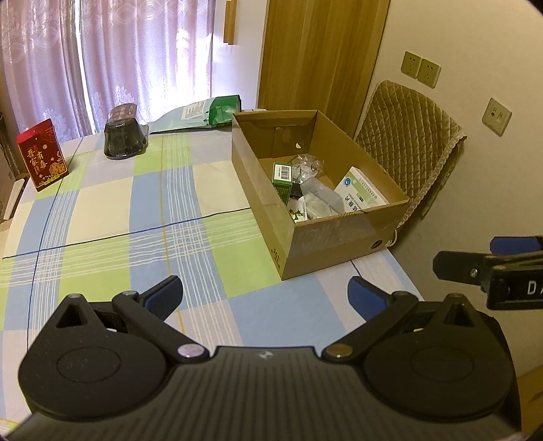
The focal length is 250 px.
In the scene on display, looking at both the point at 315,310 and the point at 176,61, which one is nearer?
the point at 315,310

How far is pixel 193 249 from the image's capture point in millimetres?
413

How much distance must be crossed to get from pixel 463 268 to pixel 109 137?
0.714 m

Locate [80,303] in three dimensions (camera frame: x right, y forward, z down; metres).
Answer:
(-0.070, 0.073, 0.033)

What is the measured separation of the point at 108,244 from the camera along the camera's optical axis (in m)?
0.395

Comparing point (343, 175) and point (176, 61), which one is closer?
point (343, 175)

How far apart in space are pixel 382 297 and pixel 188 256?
353mm

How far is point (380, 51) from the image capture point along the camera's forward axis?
79.2 cm

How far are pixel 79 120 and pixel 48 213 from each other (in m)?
1.194

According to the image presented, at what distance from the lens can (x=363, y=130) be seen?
92.9cm

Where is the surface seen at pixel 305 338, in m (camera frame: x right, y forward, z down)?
(0.055, 0.322, 0.170)

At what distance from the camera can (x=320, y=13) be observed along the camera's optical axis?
0.628m

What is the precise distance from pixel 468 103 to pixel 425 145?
0.220 m

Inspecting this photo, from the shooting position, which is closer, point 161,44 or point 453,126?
point 453,126

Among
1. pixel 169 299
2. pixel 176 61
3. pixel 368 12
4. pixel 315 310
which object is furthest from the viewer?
pixel 176 61

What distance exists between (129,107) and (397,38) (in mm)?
970

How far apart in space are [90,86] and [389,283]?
1.722 meters

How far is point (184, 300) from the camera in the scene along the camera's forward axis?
34.6 centimetres

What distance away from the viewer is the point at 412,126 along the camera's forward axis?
0.722m

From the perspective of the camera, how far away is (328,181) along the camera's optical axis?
57.5cm

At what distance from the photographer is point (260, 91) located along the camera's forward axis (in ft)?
2.586

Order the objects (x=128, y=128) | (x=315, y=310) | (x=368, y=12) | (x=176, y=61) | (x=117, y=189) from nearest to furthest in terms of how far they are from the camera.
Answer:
1. (x=315, y=310)
2. (x=117, y=189)
3. (x=128, y=128)
4. (x=368, y=12)
5. (x=176, y=61)

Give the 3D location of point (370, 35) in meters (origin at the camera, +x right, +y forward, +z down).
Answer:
(0.406, 0.736, -0.703)
